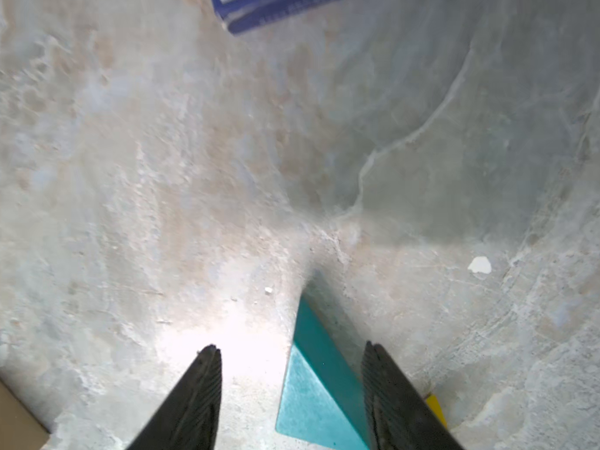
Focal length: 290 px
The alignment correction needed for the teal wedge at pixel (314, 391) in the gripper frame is 1.0 cm to the right and 2.4 cm down.
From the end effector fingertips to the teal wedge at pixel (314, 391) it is 3.0 cm.
